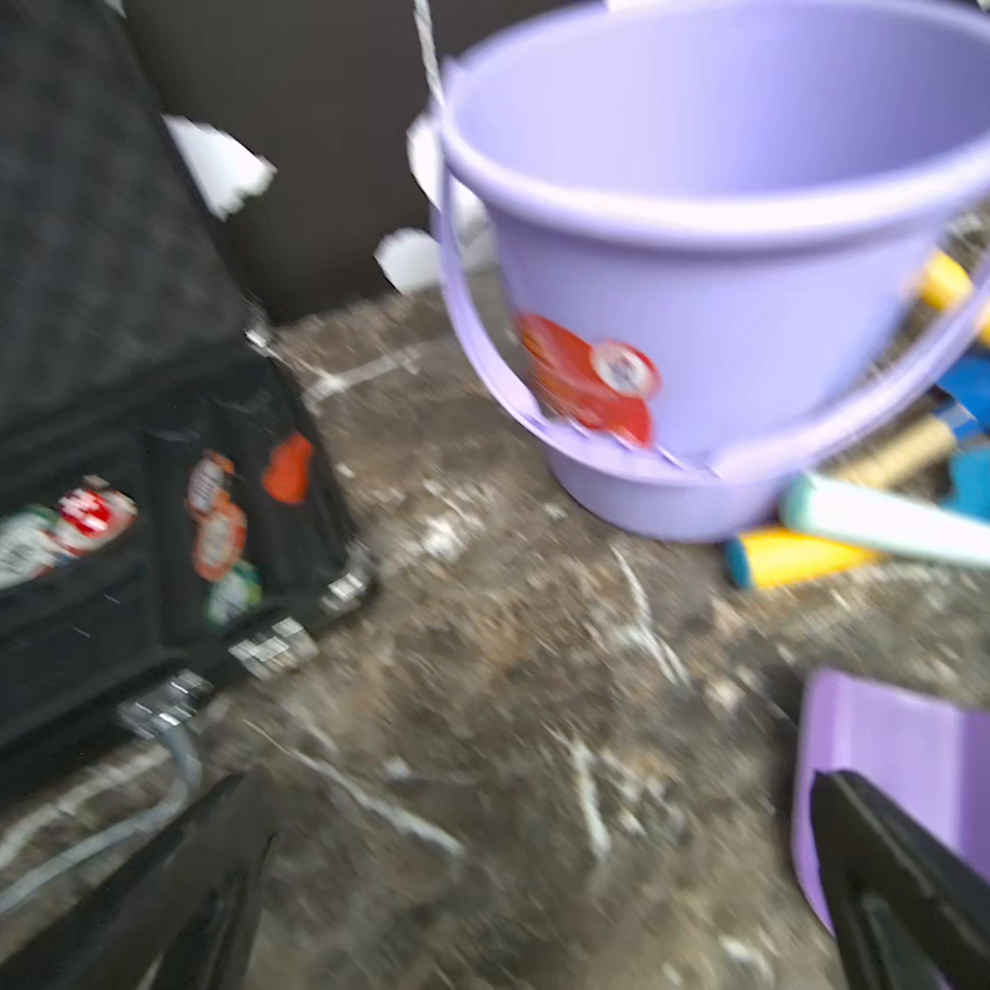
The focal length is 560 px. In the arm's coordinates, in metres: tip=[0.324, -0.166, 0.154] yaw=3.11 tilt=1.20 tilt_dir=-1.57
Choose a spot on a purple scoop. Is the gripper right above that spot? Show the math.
Purple scoop: pixel (940, 757)
Where the gripper would land: (575, 909)
Gap right in the picture ≈ 0.132 m
Gap up in the picture ≈ 0.037 m
Picture right, in the arm's axes = (cos(yaw), sin(yaw)) = (cos(3.11), sin(3.11)) = (-1.000, 0.032)
Picture up, in the arm's axes = (-sin(yaw), cos(yaw)) = (-0.032, -1.000)
Move = gap right · picture right + gap up · picture up = 0.132 · (-1.000, 0.032) + 0.037 · (-0.032, -1.000) = (-0.133, -0.033) m
Target = tip + move = (0.324, -0.166) + (-0.133, -0.033) = (0.191, -0.199) m
Distance to move = √((-0.133)² + (-0.033)²) = 0.137 m
Lined up (within 0.02 m)? 0.137 ≥ 0.02, so no
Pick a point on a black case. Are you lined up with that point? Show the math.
Black case: pixel (11, 327)
Where the gripper would land: (575, 909)
Gap right in the picture ≈ -0.310 m
Gap up in the picture ≈ 0.248 m
Picture right, in the arm's axes = (cos(yaw), sin(yaw)) = (cos(3.11), sin(3.11)) = (-1.000, 0.032)
Picture up, in the arm's axes = (-sin(yaw), cos(yaw)) = (-0.032, -1.000)
Move = gap right · picture right + gap up · picture up = -0.310 · (-1.000, 0.032) + 0.248 · (-0.032, -1.000) = (0.302, -0.258) m
Target = tip + move = (0.324, -0.166) + (0.302, -0.258) = (0.626, -0.424) m
Distance to move = √(0.302² + (-0.258)²) = 0.397 m
Lined up (within 0.02 m)? 0.397 ≥ 0.02, so no
